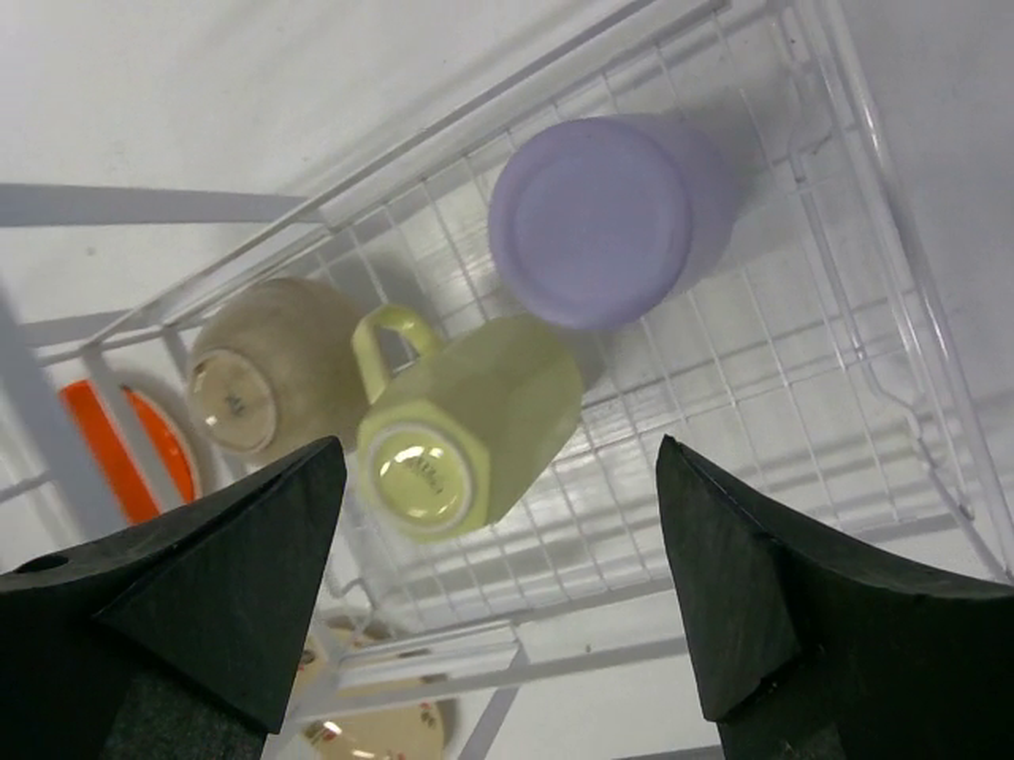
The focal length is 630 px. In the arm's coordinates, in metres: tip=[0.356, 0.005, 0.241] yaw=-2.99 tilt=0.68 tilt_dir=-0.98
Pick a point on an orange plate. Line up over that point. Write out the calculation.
Orange plate: at (181, 459)
Where the gripper would land: (645, 309)
Gap right in the image ≈ -0.350 m
Gap up in the image ≈ -0.133 m
Image right, in the arm's axes = (cos(yaw), sin(yaw)) = (cos(-2.99), sin(-2.99)) = (-0.989, -0.151)
Image up, in the arm's axes = (-sin(yaw), cos(yaw)) = (0.151, -0.989)
Move = gap right × image right + gap up × image up = -0.350 × (-0.989, -0.151) + (-0.133) × (0.151, -0.989) = (0.326, 0.184) m
New position = tip + move = (0.356, 0.005) + (0.326, 0.184) = (0.682, 0.189) m
Length of the move = √(0.326² + 0.184²) = 0.374 m
Lined up already (within 0.02 m)? 0.374 ≥ 0.02, so no
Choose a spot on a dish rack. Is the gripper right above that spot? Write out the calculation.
Dish rack: at (804, 368)
Where the gripper would land: (645, 309)
Gap right in the image ≈ 0.087 m
Gap up in the image ≈ -0.027 m
Image right, in the arm's axes = (cos(yaw), sin(yaw)) = (cos(-2.99), sin(-2.99)) = (-0.989, -0.151)
Image up, in the arm's axes = (-sin(yaw), cos(yaw)) = (0.151, -0.989)
Move = gap right × image right + gap up × image up = 0.087 × (-0.989, -0.151) + (-0.027) × (0.151, -0.989) = (-0.090, 0.014) m
New position = tip + move = (0.356, 0.005) + (-0.090, 0.014) = (0.266, 0.019) m
Length of the move = √((-0.090)² + 0.014²) = 0.091 m
Lined up (within 0.02 m)? 0.091 ≥ 0.02, so no
